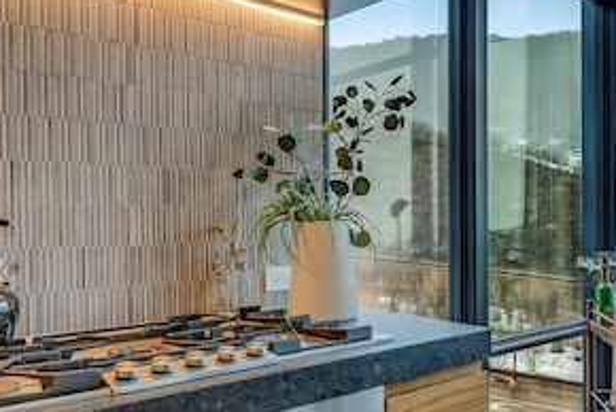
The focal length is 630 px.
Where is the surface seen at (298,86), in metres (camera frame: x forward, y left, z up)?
(2.08, 0.03, 0.39)

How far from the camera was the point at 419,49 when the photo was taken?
105 inches

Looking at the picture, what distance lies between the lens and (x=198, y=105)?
185 centimetres

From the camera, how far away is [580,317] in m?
3.40

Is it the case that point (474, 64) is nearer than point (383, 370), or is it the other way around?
point (383, 370)

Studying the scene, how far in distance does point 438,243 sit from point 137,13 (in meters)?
1.54

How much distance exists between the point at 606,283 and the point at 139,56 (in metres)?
2.50

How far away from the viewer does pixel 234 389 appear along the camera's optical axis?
1.09 metres

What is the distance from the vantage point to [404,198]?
262 centimetres

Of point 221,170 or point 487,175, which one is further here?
point 487,175

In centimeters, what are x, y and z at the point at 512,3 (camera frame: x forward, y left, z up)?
(304, -100, 99)

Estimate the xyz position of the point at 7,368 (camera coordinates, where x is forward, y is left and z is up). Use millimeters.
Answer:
(1140, 526, -288)

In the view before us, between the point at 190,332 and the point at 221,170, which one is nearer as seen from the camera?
the point at 190,332

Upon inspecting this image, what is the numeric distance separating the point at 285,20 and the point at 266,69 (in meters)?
0.18

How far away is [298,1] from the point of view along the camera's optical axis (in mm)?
1994

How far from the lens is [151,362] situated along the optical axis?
1196mm

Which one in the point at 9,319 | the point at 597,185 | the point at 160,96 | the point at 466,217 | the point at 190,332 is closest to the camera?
the point at 9,319

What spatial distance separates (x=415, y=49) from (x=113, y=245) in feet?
5.13

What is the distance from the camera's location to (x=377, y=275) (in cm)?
248

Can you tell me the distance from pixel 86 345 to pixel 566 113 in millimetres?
2861

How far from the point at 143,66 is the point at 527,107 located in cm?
209

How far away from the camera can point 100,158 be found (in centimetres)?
168

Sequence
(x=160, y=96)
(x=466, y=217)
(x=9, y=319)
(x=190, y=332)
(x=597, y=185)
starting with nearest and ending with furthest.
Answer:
(x=9, y=319), (x=190, y=332), (x=160, y=96), (x=466, y=217), (x=597, y=185)
